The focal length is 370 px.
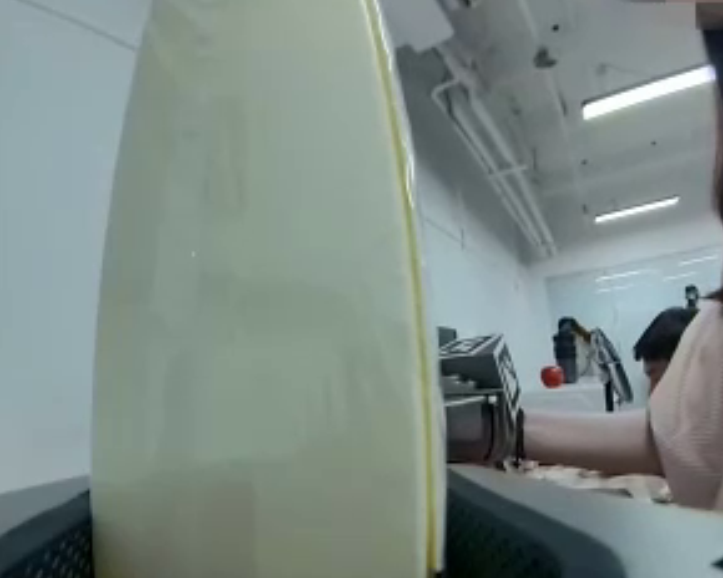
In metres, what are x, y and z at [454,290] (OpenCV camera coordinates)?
(0.737, 0.010, 2.978)

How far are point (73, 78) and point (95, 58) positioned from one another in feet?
0.370

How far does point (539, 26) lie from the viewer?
8.697ft

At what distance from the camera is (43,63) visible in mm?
696

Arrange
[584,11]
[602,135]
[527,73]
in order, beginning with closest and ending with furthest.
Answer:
[584,11]
[527,73]
[602,135]

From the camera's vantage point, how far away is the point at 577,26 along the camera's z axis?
259.9 cm

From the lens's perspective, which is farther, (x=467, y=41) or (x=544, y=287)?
(x=544, y=287)

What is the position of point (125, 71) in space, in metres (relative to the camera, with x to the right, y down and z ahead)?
(-0.699, -0.684, 0.910)

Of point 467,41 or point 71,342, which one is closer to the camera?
point 71,342

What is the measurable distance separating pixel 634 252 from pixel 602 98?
363.6 centimetres

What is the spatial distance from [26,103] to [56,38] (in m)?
0.247

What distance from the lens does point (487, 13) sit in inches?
100.93

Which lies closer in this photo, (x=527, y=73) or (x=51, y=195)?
(x=51, y=195)

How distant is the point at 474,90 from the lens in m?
2.335

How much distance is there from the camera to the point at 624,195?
493.7 centimetres

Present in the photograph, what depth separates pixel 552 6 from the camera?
243.0 cm

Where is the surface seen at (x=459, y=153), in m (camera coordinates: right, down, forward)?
(0.991, -1.326, 3.605)

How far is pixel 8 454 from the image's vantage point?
0.559 m

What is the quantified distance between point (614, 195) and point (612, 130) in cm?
132.4

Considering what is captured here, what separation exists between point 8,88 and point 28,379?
2.435 ft

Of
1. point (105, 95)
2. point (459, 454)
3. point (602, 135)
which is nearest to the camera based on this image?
point (459, 454)

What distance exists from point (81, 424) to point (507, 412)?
2.973ft

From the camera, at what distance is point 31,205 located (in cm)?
66.9
